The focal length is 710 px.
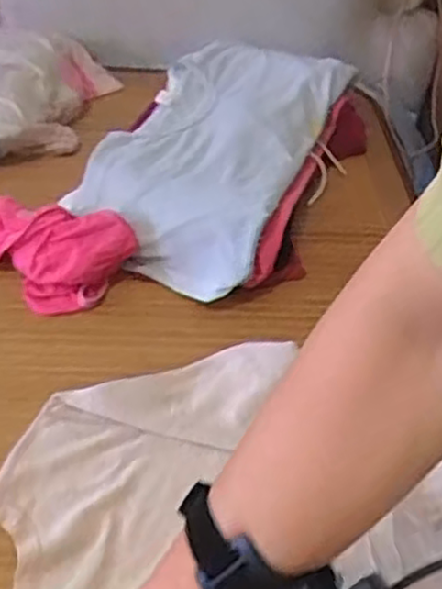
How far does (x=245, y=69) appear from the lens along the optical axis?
102.8cm

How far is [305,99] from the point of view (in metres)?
0.980

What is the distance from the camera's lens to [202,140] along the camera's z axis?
0.872 metres

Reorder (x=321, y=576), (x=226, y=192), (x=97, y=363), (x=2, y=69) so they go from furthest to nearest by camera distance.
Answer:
(x=2, y=69) > (x=226, y=192) > (x=97, y=363) > (x=321, y=576)

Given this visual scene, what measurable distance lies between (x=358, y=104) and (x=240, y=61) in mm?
186

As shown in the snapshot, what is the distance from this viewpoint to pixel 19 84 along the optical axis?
0.933 metres

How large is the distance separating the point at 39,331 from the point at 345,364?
481mm

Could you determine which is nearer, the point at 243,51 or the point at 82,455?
the point at 82,455

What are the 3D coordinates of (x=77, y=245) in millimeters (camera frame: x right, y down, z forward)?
(-148, -51, 738)

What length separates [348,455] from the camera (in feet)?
1.038

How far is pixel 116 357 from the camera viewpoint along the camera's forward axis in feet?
2.359

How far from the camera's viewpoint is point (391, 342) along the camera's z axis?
30.1 cm

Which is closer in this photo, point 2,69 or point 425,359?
point 425,359

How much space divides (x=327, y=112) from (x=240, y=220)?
315mm

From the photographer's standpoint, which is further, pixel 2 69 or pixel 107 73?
pixel 107 73

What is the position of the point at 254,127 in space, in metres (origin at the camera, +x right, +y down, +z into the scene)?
(0.042, -0.212, 0.894)

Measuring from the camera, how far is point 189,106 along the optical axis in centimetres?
94.6

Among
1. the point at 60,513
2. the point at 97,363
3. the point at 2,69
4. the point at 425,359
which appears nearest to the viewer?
the point at 425,359

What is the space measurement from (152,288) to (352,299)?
48.5 centimetres

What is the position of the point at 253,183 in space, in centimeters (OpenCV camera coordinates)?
(3.6, -12.4, 79.4)

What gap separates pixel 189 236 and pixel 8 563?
1.188 feet

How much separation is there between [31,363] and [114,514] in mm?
185

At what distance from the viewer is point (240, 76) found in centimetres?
101.3
